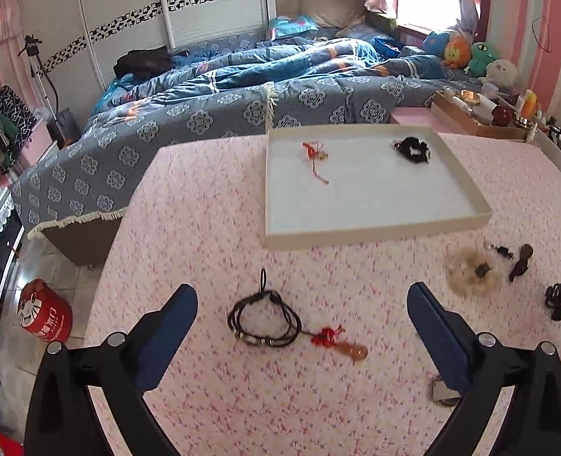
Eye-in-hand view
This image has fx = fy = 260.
Q1. Tell me the distance between the camera and the point at x=275, y=396. Round it.
A1. 21 centimeters

Q2. Determine the distance from the point at x=332, y=361 to the point at x=292, y=246. Round it.
A2. 15 centimeters

Q3. Which one is farther, camera-wise: the point at x=261, y=67 or the point at x=463, y=254?
A3. The point at x=261, y=67

